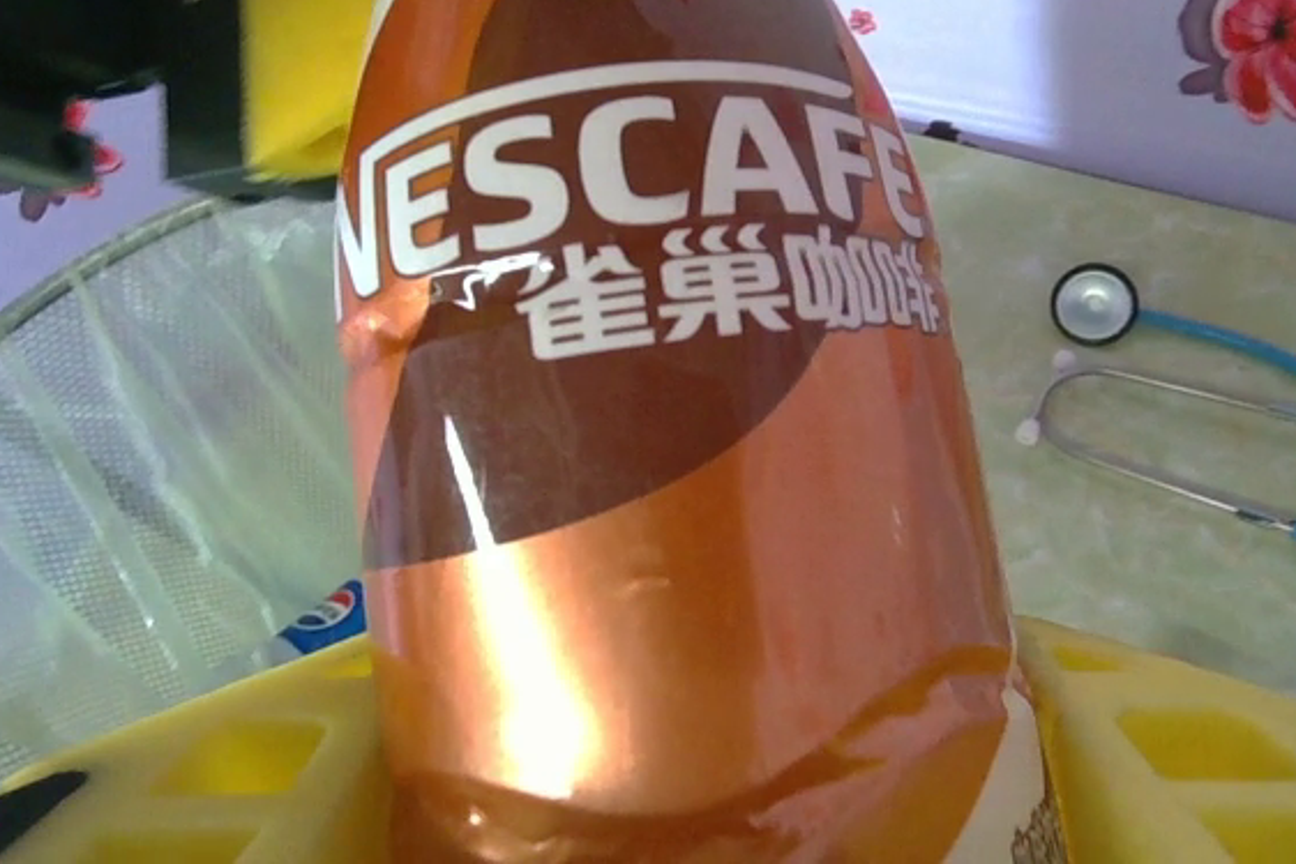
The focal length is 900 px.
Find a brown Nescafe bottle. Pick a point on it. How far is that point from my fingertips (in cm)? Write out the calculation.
Where the fingertips would meet: at (726, 664), depth: about 9.3 cm
Brown Nescafe bottle: at (690, 623), depth: about 5.9 cm
Forward = object depth - fingertip depth = 5.9 - 9.3 = -3.4 cm
Right of the fingertips: about -0.3 cm
Down from the fingertips: about -1.6 cm
Straight-line distance = sqrt(forward^2 + right^2 + down^2) = sqrt((-3.4)^2 + (-0.3)^2 + (-1.6)^2) = 3.8 cm
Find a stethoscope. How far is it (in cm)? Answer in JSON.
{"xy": [1096, 300], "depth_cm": 49.2}
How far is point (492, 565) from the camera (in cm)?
6.1
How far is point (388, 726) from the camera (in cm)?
6.7
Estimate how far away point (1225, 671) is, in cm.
38.1
